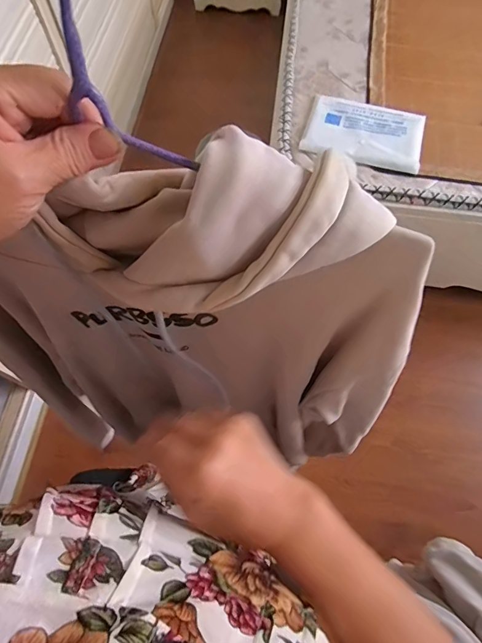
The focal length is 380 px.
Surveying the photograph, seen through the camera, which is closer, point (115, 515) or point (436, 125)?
point (115, 515)

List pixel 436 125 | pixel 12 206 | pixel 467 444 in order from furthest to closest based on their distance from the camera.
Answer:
pixel 467 444 → pixel 436 125 → pixel 12 206

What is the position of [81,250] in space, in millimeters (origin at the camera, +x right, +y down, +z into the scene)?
(-108, -48, 260)

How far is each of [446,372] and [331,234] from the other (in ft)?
4.261

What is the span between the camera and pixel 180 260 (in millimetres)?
223

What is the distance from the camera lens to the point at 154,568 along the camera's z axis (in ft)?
0.702

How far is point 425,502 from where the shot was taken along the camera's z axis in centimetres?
112.3

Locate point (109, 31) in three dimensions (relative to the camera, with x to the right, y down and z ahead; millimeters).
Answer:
(-477, -1052, 1391)

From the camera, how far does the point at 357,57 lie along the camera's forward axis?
123.0 centimetres

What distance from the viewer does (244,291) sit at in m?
0.224

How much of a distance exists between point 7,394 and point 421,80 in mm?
1591

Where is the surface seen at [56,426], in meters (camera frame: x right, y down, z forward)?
(-0.614, 0.348, 1.276)

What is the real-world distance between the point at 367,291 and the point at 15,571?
0.282 metres

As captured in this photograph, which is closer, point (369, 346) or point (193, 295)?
point (193, 295)

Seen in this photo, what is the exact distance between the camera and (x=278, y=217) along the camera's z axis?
0.211m

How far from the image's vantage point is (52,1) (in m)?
1.062

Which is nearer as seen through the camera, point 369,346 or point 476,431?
point 369,346

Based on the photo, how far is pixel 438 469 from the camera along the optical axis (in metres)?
1.156

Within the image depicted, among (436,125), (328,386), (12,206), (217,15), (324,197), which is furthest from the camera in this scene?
(217,15)

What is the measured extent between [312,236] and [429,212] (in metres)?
0.981

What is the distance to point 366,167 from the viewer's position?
102.1cm

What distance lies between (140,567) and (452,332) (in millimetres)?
1389

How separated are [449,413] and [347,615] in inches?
47.26
